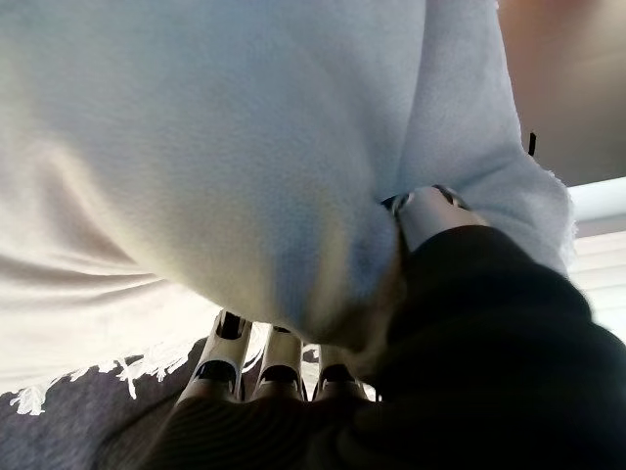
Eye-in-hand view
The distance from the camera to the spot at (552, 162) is 32.1 in.
